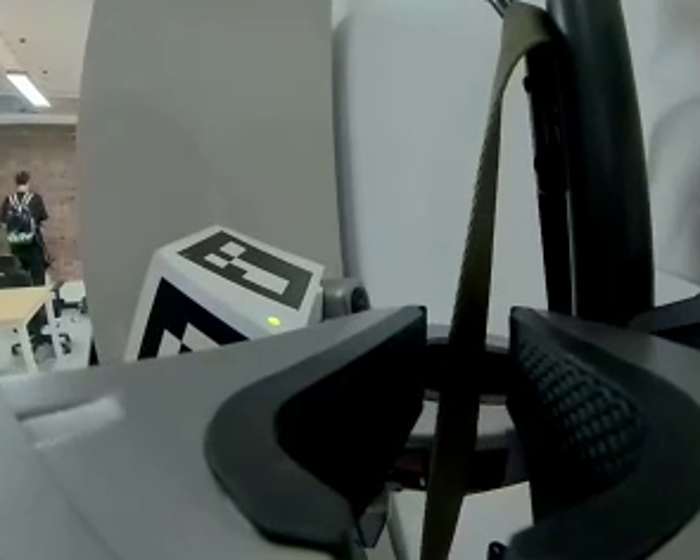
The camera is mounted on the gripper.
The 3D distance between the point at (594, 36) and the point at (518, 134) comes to 29.1 cm.
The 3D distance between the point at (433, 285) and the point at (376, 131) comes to 28.1 cm.
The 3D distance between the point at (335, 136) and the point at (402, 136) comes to 22.6 cm.
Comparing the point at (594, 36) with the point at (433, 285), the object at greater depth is the point at (433, 285).
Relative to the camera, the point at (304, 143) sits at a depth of 60.0 cm.
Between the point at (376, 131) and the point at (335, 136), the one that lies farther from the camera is the point at (335, 136).
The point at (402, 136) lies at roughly 53.0 cm from the camera.
